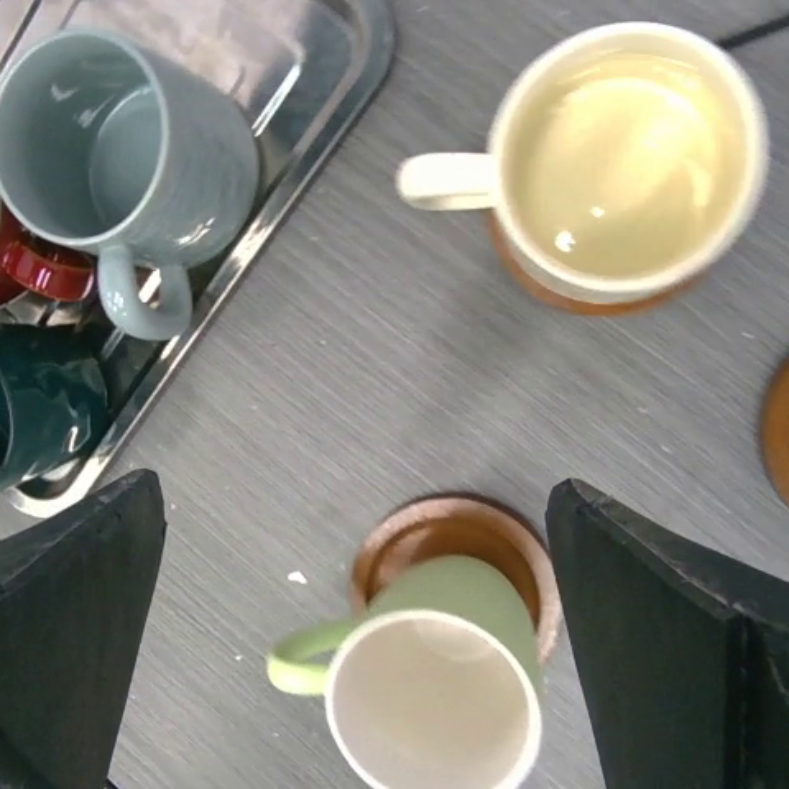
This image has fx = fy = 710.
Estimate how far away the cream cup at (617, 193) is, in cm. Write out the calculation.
Physical size ≈ 9.3 cm
Opposite edges: (523, 71), (688, 284)
Apparent size = sqrt((688 - 523)^2 + (284 - 71)^2) = 269 px
Distance = focal length * physical size / apparent size = 710 * 9.3 / 269 = 24.5 cm
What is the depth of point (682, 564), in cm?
9.4
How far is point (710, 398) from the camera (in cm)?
33.4
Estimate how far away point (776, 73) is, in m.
0.31
